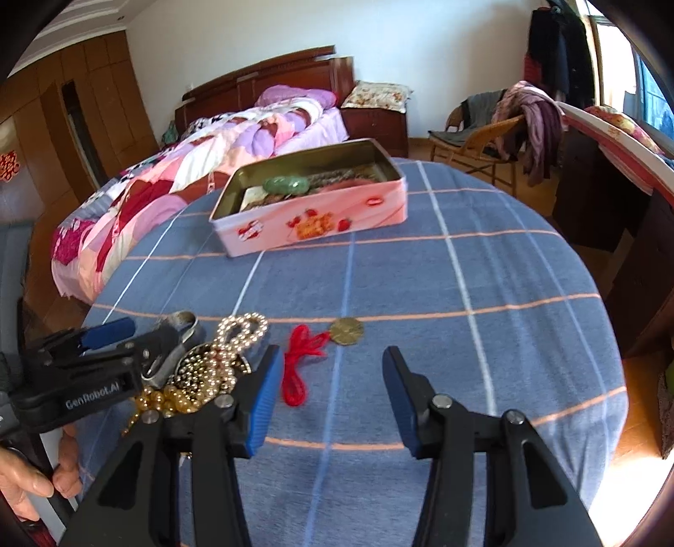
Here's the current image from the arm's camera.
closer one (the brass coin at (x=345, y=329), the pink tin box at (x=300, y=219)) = The brass coin
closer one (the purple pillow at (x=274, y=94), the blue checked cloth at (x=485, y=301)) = The blue checked cloth
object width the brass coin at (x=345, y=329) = 0.9 in
